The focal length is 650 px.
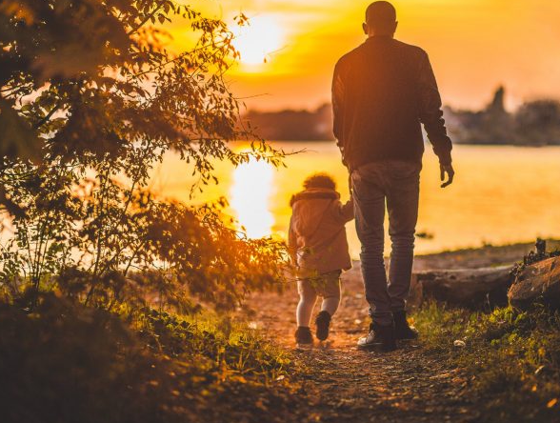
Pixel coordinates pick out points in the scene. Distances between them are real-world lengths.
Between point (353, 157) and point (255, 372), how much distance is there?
230 centimetres

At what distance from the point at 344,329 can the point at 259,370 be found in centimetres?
369

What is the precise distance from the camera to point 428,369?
5.12m

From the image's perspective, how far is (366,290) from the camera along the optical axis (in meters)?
6.12

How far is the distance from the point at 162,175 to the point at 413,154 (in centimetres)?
229

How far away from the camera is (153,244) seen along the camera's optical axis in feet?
14.7

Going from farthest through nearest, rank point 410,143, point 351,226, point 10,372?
point 351,226 → point 410,143 → point 10,372

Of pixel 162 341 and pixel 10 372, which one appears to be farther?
pixel 162 341

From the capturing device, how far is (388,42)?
5.84m

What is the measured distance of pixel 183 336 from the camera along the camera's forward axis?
16.7 ft

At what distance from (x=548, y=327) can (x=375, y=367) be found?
4.61 feet

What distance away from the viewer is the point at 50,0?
4.08 m

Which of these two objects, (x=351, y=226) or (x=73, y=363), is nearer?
(x=73, y=363)

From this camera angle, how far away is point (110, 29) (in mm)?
3973

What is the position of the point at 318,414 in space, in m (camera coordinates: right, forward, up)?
(0.25, 4.12, -1.29)

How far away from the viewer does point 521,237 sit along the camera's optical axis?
24640 mm

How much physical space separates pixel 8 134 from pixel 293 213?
4.62 meters

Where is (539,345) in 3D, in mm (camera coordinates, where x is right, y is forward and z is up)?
(1841, 4569, -949)

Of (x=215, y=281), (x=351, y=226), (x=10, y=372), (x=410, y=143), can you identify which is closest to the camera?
(x=10, y=372)

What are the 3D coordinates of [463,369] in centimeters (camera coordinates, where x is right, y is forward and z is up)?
(137, 481, -117)

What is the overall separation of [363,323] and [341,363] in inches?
128

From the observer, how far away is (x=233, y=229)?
477 centimetres

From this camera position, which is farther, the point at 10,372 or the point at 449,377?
the point at 449,377
